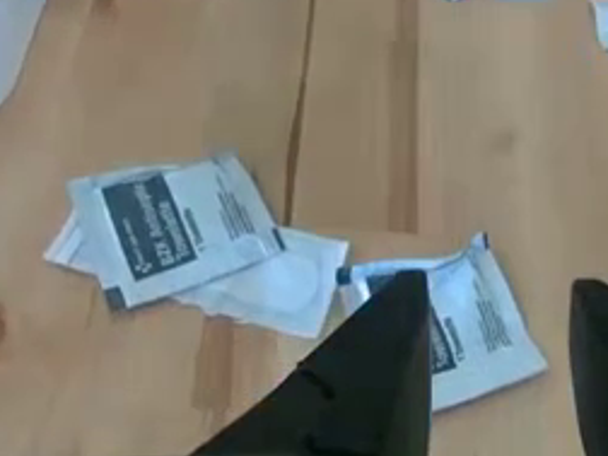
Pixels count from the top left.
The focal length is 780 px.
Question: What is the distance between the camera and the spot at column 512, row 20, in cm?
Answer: roughly 32.5 cm

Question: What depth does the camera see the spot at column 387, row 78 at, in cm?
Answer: roughly 30.7 cm

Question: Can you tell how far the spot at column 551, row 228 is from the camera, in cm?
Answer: roughly 27.1 cm

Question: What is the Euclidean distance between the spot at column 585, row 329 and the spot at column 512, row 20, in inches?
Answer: roughly 10.2 in

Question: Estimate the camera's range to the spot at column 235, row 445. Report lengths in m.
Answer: roughly 0.065 m

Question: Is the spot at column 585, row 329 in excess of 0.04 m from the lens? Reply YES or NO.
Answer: YES

